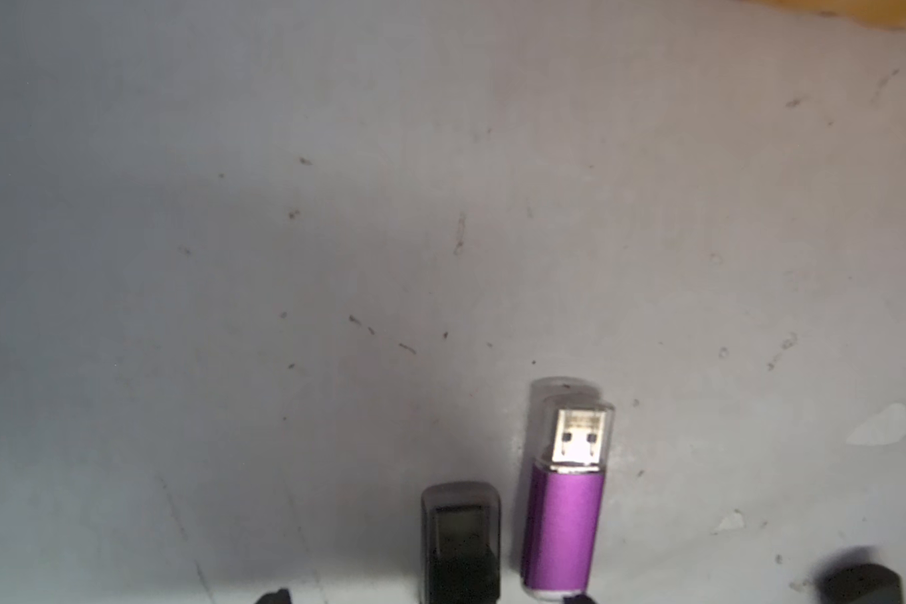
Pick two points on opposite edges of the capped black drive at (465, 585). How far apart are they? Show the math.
Physical size ≈ 1.9 cm
Edges: (421, 584), (500, 586)
Size in pixels = sqrt((500 - 421)^2 + (586 - 584)^2) = 79 px
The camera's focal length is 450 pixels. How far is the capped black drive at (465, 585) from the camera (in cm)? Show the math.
Depth = focal length * physical size / size in pixels = 450 * 1.9 / 79 = 10.8 cm
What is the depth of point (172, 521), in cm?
10.8
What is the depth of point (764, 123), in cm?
9.6
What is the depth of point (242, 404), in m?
0.103
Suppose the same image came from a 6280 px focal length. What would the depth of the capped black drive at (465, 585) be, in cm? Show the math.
Depth = focal length * physical size / size in pixels = 6280 * 1.9 / 79 = 151.0 cm
